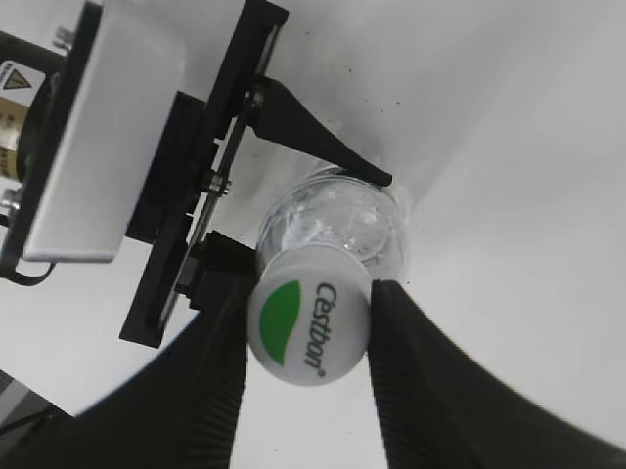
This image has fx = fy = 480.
I want to know the distance between the gripper fingertips and the white cap at (308,327). Answer in m. Tell me briefly. 0.008 meters away.
